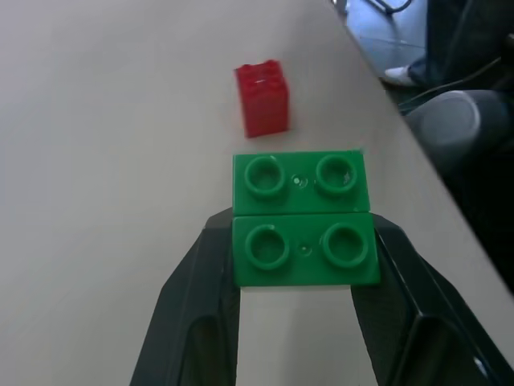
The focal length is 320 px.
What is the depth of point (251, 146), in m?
0.20
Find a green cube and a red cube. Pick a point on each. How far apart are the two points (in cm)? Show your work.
Green cube: at (315, 181), depth ≈ 7.8 cm
Red cube: at (261, 82), depth ≈ 18.5 cm
Difference in the image plane ≈ 6.3 cm
Depth difference = 18.5 − 7.8 = 10.7 cm
Straight-line distance = √(difference in the image plane² + depth difference²) = √(6.3² + 10.7²) = 12.4 cm
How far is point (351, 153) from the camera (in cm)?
8.0
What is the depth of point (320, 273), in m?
0.07
